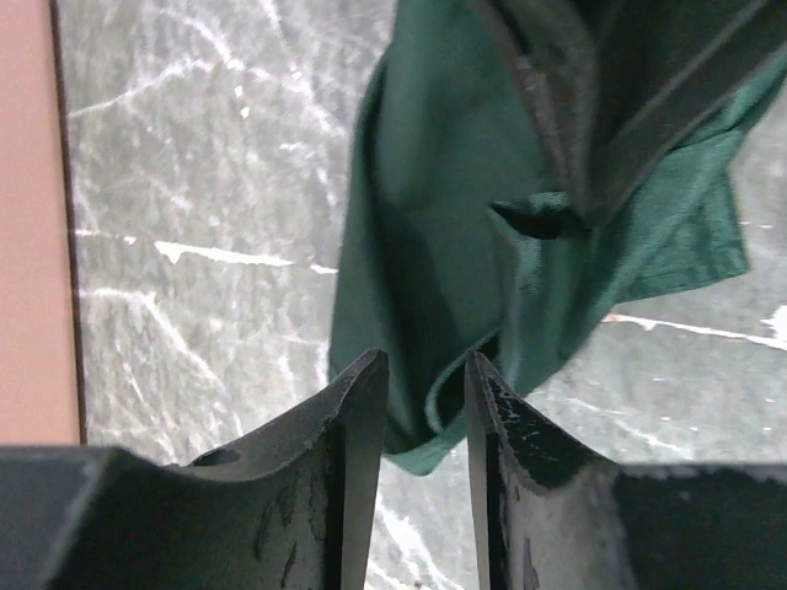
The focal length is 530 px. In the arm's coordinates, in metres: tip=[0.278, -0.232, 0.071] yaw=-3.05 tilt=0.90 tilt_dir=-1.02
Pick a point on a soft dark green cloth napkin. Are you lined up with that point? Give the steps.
Soft dark green cloth napkin: at (478, 269)
Where the gripper would land if lowered vertically: (498, 333)
Error right in the picture ≈ -0.009 m
Error up in the picture ≈ 0.022 m
Picture right, in the arm's axes = (cos(yaw), sin(yaw)) = (cos(-3.05), sin(-3.05)) = (-0.996, -0.091)
Picture up, in the arm's axes = (-sin(yaw), cos(yaw)) = (0.091, -0.996)
Move = error right × picture right + error up × picture up = -0.009 × (-0.996, -0.091) + 0.022 × (0.091, -0.996) = (0.011, -0.021) m
New position = tip + move = (0.278, -0.232) + (0.011, -0.021) = (0.289, -0.253) m
Distance to move = √(0.011² + (-0.021)²) = 0.024 m
Lined up (within 0.02 m)? 0.024 ≥ 0.02, so no
